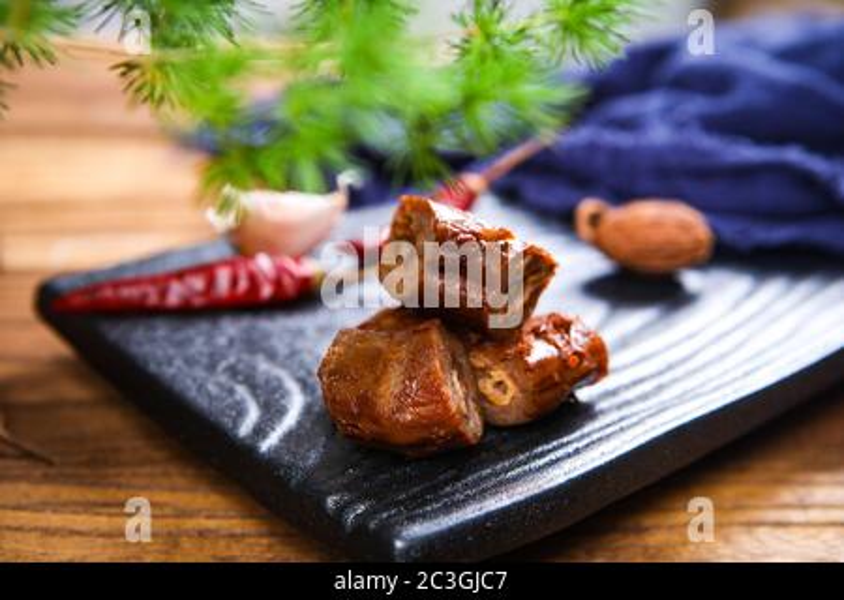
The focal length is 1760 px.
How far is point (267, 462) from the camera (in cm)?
35.1
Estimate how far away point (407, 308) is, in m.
0.360
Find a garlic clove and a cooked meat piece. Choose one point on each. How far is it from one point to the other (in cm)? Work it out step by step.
Garlic clove: pixel (286, 220), depth ≈ 44.4 cm
Cooked meat piece: pixel (471, 269), depth ≈ 34.8 cm
Gap in the image plane ≈ 4.6 cm
Depth gap = 44.4 - 34.8 = 9.6 cm
Distance = sqrt(gap in the image plane^2 + depth gap^2) = sqrt(4.6^2 + 9.6^2) = 10.6 cm
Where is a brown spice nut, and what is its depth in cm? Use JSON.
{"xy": [646, 233], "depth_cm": 44.3}
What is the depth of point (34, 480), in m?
0.371
